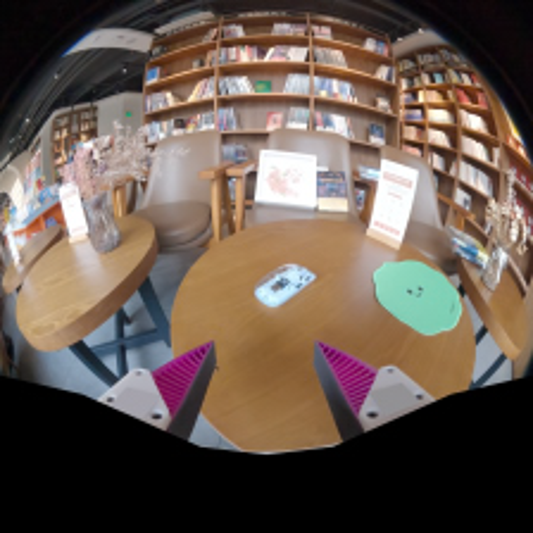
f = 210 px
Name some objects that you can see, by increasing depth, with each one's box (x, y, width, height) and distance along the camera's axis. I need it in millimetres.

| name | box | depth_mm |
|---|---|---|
| green placemat | [374, 262, 88, 74] | 333 |
| glass vase | [83, 193, 38, 59] | 407 |
| white sign stand | [366, 159, 53, 91] | 448 |
| brown leather chair | [381, 145, 76, 131] | 862 |
| book | [316, 171, 31, 41] | 941 |
| brown leather chair | [226, 128, 133, 93] | 949 |
| white picture board | [255, 150, 61, 59] | 961 |
| brown leather chair | [136, 131, 97, 121] | 1060 |
| book | [369, 124, 16, 21] | 1551 |
| book | [266, 112, 17, 19] | 1724 |

